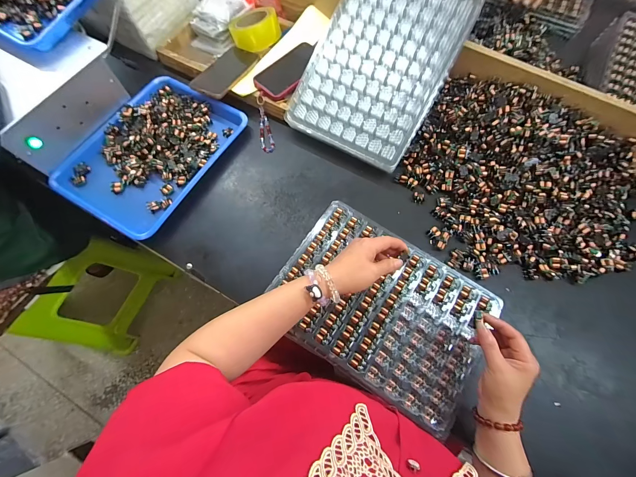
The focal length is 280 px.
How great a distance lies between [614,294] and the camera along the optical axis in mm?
489

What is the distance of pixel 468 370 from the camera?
43.1cm

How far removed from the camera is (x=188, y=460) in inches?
6.29

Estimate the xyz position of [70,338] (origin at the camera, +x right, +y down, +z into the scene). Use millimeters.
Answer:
(-734, 295, 827)

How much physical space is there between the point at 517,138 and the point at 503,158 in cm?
4.4

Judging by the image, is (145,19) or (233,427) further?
(145,19)

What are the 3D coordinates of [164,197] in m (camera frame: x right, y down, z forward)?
(-0.295, -0.078, 0.538)

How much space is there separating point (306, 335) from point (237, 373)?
136 millimetres

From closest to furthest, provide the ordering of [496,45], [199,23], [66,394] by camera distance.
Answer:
[496,45], [199,23], [66,394]

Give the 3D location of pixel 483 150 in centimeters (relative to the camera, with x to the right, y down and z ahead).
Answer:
(32.2, -17.1, 54.3)

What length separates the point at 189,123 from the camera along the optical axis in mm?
586

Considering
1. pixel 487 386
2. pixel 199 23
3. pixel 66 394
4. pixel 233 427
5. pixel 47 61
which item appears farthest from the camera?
pixel 66 394

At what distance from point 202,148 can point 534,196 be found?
2.137 ft

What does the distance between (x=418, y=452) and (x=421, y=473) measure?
22mm

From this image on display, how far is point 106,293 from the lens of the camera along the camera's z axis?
48.01 inches

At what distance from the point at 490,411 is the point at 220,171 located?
59.5 centimetres

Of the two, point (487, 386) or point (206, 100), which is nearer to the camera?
point (487, 386)

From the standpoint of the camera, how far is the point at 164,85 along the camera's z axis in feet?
2.058

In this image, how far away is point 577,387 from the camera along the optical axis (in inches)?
17.63

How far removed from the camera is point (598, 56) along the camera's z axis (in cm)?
66.4

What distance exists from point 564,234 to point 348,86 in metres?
0.493

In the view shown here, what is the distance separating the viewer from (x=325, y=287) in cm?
34.4
